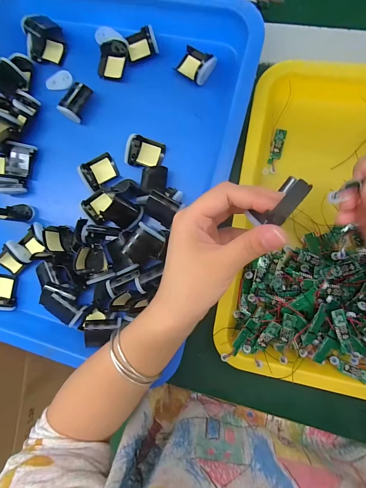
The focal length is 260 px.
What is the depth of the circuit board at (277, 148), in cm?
30.5
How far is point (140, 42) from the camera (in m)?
0.307
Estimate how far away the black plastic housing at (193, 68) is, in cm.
30.8
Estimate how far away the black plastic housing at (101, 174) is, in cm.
32.5
